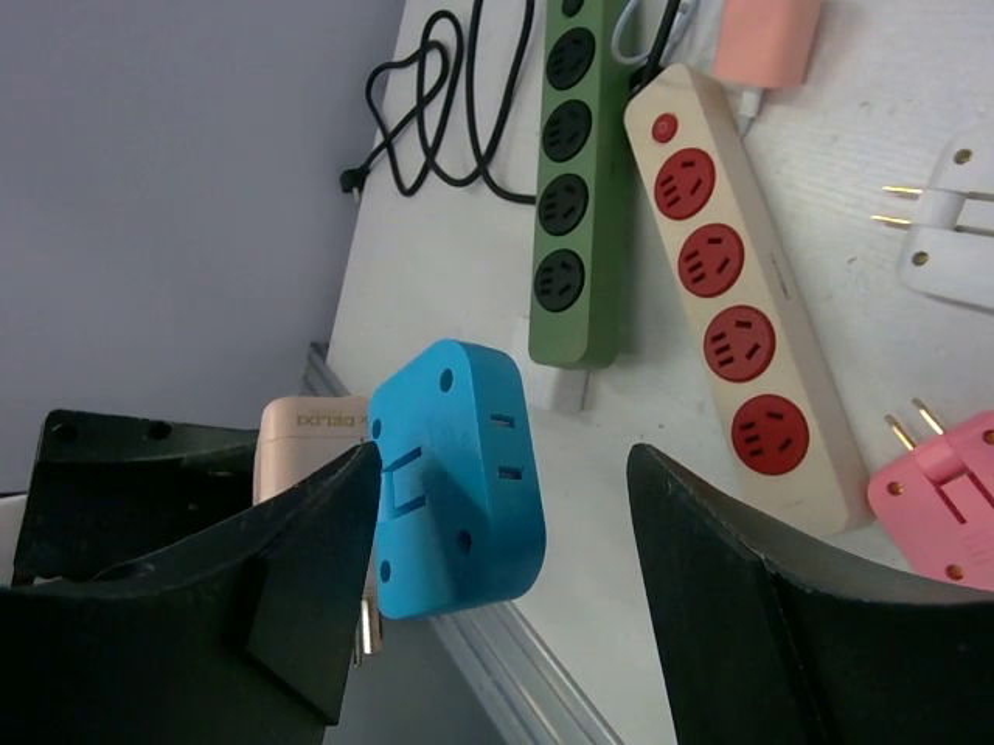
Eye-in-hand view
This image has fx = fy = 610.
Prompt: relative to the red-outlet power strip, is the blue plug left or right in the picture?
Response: left

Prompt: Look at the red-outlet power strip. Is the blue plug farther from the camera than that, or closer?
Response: closer

